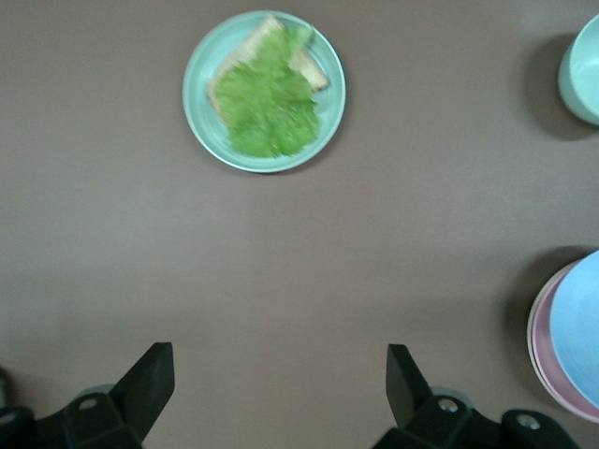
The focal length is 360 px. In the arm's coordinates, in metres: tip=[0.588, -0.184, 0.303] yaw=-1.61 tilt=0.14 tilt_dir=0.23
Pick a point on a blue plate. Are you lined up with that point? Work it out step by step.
Blue plate: pixel (580, 328)
Where the gripper would land: (304, 288)
Gap right in the picture ~ 0.323 m
Gap up in the picture ~ -0.049 m
Picture right, in the arm's axes = (cos(yaw), sin(yaw)) = (cos(-1.61), sin(-1.61)) = (-0.039, -0.999)
Picture up, in the arm's axes = (-sin(yaw), cos(yaw)) = (0.999, -0.039)
Move = gap right * picture right + gap up * picture up = 0.323 * (-0.039, -0.999) + (-0.049) * (0.999, -0.039) = (-0.062, -0.321) m
Goal = tip + move = (0.588, -0.184) + (-0.062, -0.321) = (0.526, -0.505) m
Length of the move = sqrt((-0.062)**2 + (-0.321)**2) = 0.327 m
Lined up (within 0.02 m)? 0.327 >= 0.02, so no
